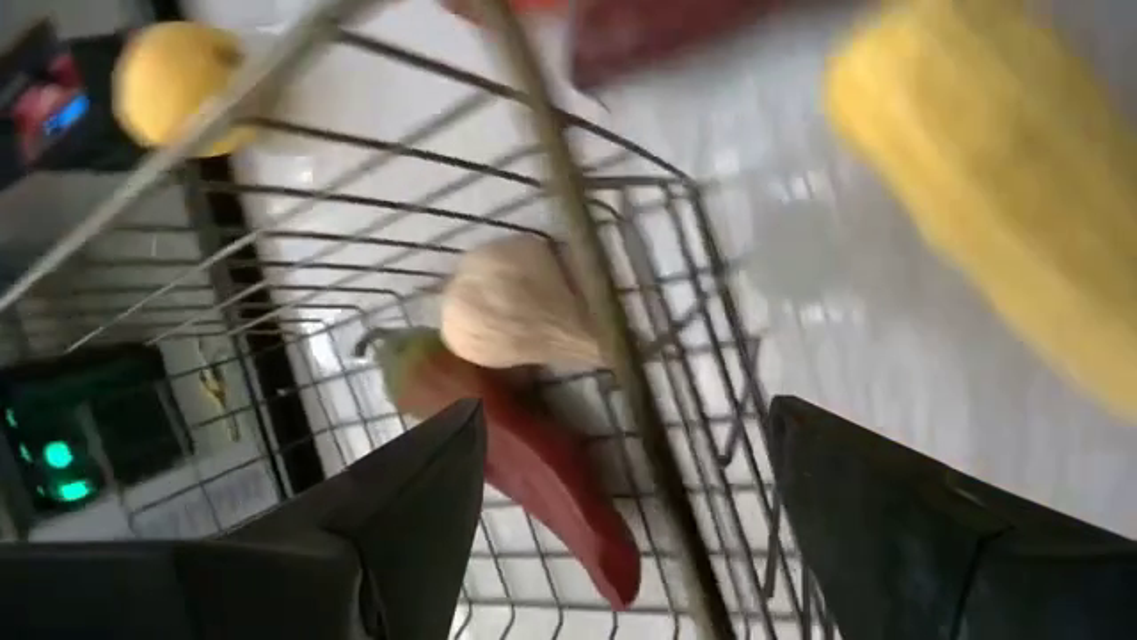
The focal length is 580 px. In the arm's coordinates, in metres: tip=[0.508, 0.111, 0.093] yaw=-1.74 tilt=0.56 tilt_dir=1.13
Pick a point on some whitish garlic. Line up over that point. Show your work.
Whitish garlic: at (516, 306)
Where the gripper would land: (751, 335)
Offset right in the picture: about -0.069 m
Offset up in the picture: about 0.008 m
Picture right, in the arm's axes = (cos(yaw), sin(yaw)) = (cos(-1.74), sin(-1.74)) = (-0.168, -0.986)
Picture up, in the arm's axes = (-sin(yaw), cos(yaw)) = (0.986, -0.168)
Move = offset right * picture right + offset up * picture up = -0.069 * (-0.168, -0.986) + 0.008 * (0.986, -0.168) = (0.019, 0.067) m
New position = tip + move = (0.508, 0.111) + (0.019, 0.067) = (0.527, 0.178) m
Distance to move = sqrt(0.019^2 + 0.067^2) = 0.070 m
Lined up before the move (within 0.02 m)? 0.070 >= 0.02, so no
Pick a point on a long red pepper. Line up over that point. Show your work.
Long red pepper: at (532, 466)
Where the gripper would land: (751, 335)
Offset right in the picture: about -0.062 m
Offset up in the picture: about -0.045 m
Picture right, in the arm's axes = (cos(yaw), sin(yaw)) = (cos(-1.74), sin(-1.74)) = (-0.168, -0.986)
Picture up, in the arm's axes = (-sin(yaw), cos(yaw)) = (0.986, -0.168)
Move = offset right * picture right + offset up * picture up = -0.062 * (-0.168, -0.986) + (-0.045) * (0.986, -0.168) = (-0.034, 0.069) m
New position = tip + move = (0.508, 0.111) + (-0.034, 0.069) = (0.474, 0.180) m
Distance to move = sqrt((-0.034)^2 + 0.069^2) = 0.077 m
Lined up before the move (within 0.02 m)? 0.077 >= 0.02, so no
